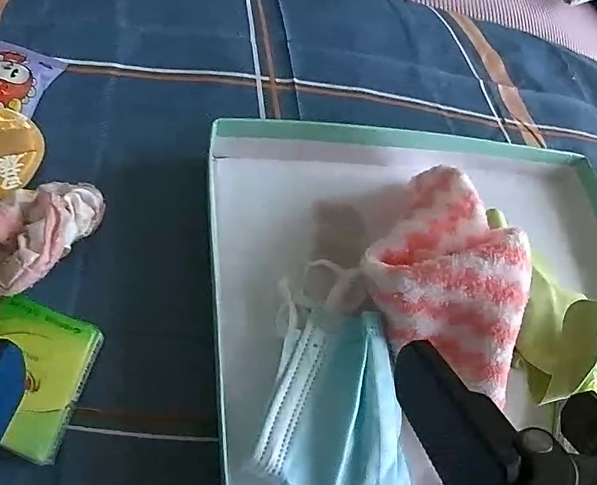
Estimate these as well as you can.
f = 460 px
Which of pixel (169, 58) and pixel (448, 308) is the camera farther from? Answer: pixel (169, 58)
Depth to pixel (61, 432), please. Answer: 15.6 cm
Is it pixel (191, 380) or pixel (467, 152) that's farther from the camera? Answer: pixel (467, 152)
Could you estimate how far pixel (146, 68) is from the camera? Answer: 26.8 cm
Is pixel (223, 266) less than 35 cm away from where the picture was taken? Answer: yes
What is the true 3D distance from pixel (448, 308) to pixel (191, 380)? Answer: 11.7 cm
